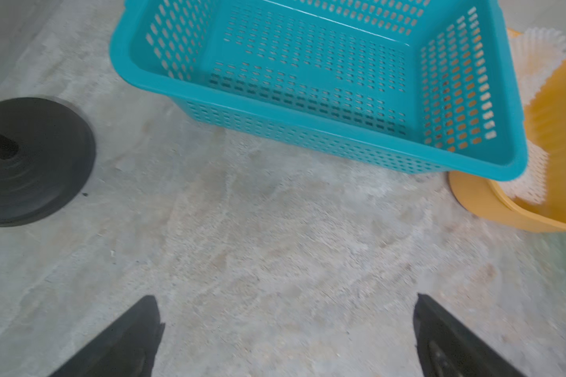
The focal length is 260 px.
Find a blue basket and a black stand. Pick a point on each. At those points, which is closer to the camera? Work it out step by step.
Blue basket: at (323, 129), depth ≈ 19.5 cm
Black stand: at (14, 163), depth ≈ 22.7 cm
Comparison: 19.5 < 22.7
Closer to the camera: blue basket
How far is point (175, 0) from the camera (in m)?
0.240
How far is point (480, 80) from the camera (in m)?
0.275
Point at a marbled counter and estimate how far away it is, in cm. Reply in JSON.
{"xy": [290, 233], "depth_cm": 26.3}
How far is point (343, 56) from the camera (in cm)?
35.6
